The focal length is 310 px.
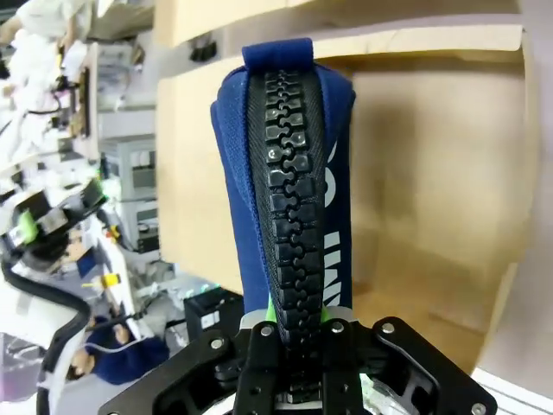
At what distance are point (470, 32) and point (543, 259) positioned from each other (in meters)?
0.182

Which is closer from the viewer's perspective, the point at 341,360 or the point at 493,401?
the point at 493,401

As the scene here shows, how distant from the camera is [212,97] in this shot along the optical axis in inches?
12.00

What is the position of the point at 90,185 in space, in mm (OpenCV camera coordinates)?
(-213, -33, 316)

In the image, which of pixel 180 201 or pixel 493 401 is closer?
pixel 493 401

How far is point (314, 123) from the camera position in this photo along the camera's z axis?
95 mm

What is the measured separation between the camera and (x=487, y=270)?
22.4 cm

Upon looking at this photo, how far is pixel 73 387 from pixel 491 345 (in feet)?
11.349

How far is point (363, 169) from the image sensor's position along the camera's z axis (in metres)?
0.306

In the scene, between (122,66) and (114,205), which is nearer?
(114,205)

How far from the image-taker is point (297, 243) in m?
0.093

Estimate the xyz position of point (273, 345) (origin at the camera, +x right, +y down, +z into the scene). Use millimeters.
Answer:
(-1, 44, 100)

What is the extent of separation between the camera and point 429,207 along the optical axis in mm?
260

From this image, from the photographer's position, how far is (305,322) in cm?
9.8

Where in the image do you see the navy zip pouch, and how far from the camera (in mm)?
(289,173), 91 mm

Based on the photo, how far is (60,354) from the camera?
37.1 centimetres

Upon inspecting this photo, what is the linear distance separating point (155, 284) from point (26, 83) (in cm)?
272.8

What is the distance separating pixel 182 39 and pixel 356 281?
13.54 inches
